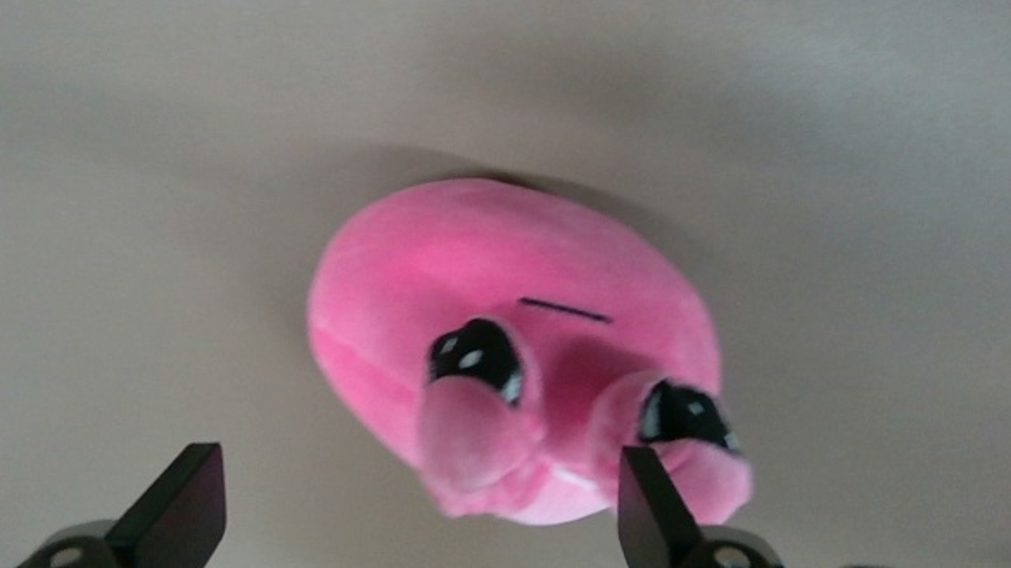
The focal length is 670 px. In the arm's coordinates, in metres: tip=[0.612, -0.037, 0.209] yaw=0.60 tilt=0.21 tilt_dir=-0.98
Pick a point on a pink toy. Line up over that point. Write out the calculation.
Pink toy: pixel (502, 332)
Where the gripper would land: (428, 401)
Error right in the image ≈ 0.023 m
Error up in the image ≈ 0.012 m
Image right, in the arm's axes = (cos(yaw), sin(yaw)) = (cos(0.60), sin(0.60)) = (0.825, 0.565)
Image up, in the arm's axes = (-sin(yaw), cos(yaw)) = (-0.565, 0.825)
Move = error right × image right + error up × image up = 0.023 × (0.825, 0.565) + 0.012 × (-0.565, 0.825) = (0.012, 0.023) m
Target = tip + move = (0.612, -0.037) + (0.012, 0.023) = (0.624, -0.014) m
Length of the move = √(0.012² + 0.023²) = 0.026 m
Lined up before moving (within 0.02 m)? 0.026 ≥ 0.02, so no
